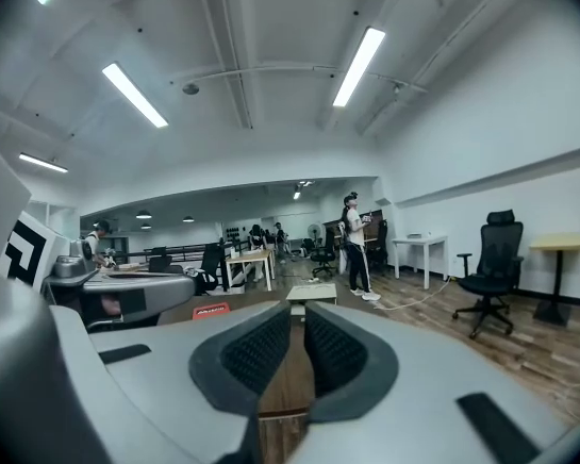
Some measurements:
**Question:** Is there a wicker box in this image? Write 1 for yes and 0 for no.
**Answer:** 0

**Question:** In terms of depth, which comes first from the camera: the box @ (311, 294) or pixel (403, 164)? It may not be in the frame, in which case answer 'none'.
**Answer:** the box @ (311, 294)

